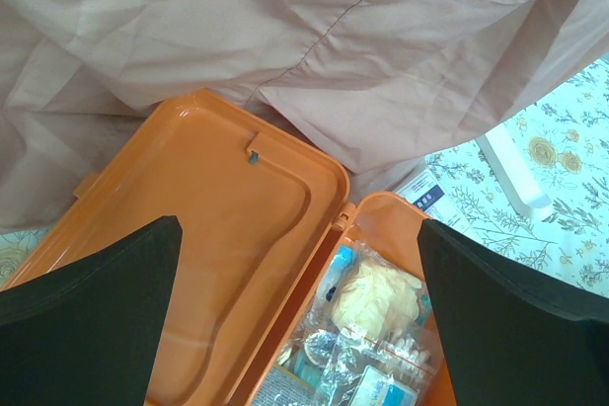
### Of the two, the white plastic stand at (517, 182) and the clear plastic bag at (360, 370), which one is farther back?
The white plastic stand

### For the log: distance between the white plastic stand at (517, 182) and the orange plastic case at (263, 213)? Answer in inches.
12 inches

